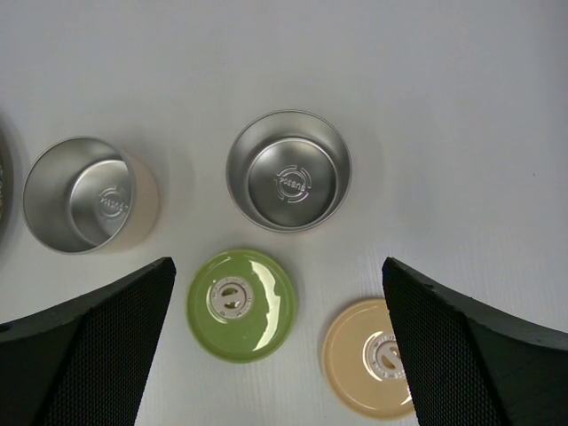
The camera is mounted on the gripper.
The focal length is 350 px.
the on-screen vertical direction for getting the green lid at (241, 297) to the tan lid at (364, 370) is down
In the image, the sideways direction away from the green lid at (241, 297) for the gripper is right.
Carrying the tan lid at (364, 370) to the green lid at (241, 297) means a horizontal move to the left in the frame.
